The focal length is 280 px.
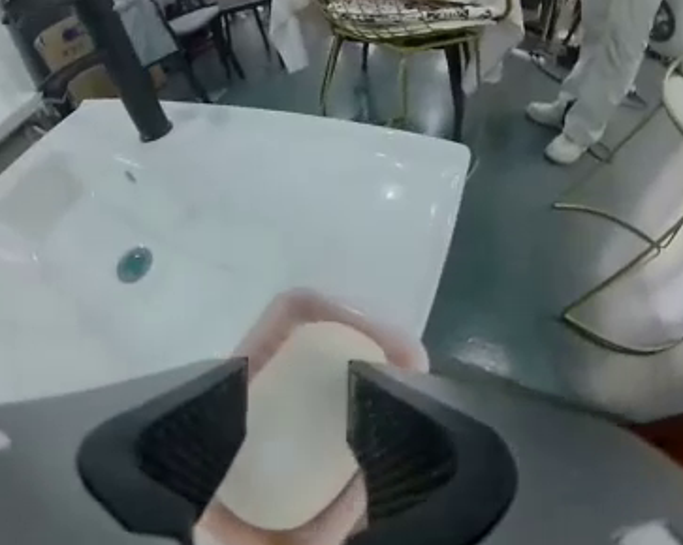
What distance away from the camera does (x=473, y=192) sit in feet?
2.776

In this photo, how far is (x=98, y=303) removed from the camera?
305 mm

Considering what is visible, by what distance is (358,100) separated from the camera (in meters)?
1.116

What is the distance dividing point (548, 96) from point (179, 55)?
5.604ft

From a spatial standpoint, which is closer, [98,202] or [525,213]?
[98,202]

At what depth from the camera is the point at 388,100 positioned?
109.7cm

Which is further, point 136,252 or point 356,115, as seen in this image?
point 356,115

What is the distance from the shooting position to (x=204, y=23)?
824 mm

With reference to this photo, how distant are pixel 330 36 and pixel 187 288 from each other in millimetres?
984

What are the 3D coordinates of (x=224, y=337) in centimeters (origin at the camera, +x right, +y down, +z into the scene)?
(-12.1, 7.2, 28.6)

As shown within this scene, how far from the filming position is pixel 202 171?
0.238 m

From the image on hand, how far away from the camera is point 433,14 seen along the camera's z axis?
0.367 metres

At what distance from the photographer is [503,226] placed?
0.787 meters

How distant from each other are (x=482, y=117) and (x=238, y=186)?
118.0 cm

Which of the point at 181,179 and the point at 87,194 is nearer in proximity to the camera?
the point at 181,179

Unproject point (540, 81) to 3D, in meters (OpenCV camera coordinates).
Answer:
(1.096, -0.945, 1.164)

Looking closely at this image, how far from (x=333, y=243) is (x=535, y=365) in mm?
684
